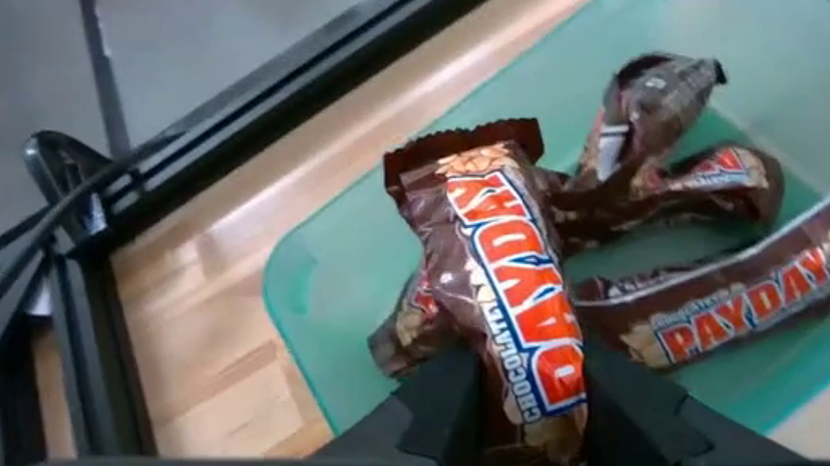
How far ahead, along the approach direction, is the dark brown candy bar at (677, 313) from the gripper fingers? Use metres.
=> 0.048 metres
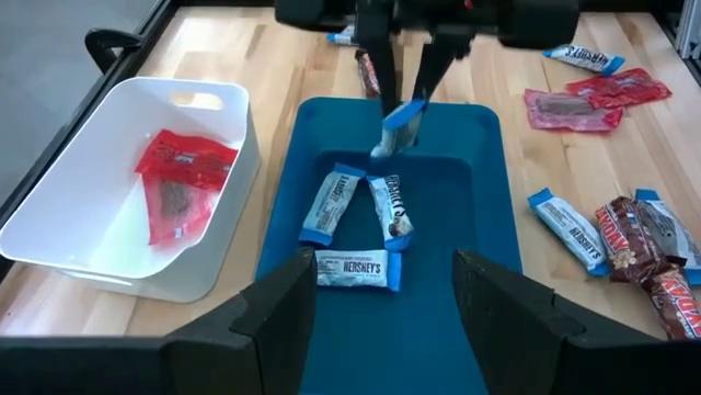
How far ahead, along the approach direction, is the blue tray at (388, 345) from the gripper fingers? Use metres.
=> 0.129 metres
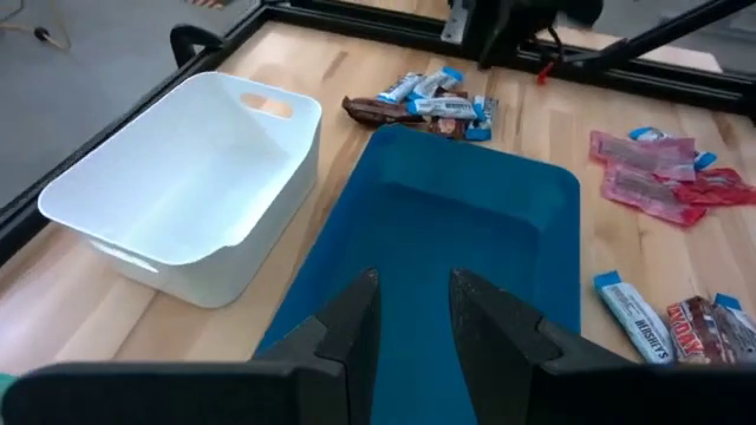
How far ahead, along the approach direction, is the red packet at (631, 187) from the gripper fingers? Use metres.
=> 0.307 metres
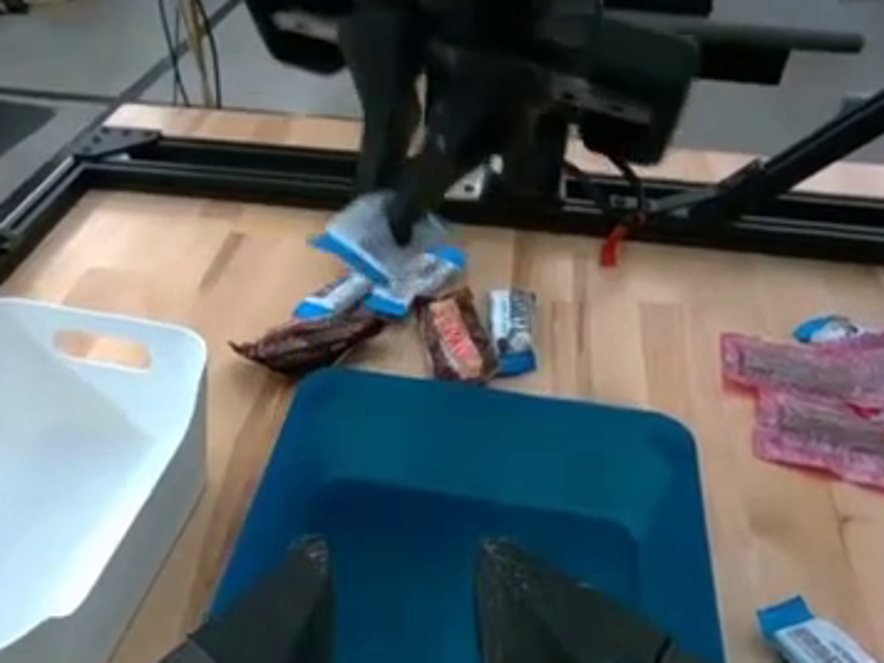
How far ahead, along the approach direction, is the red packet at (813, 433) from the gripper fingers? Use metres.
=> 0.331 metres
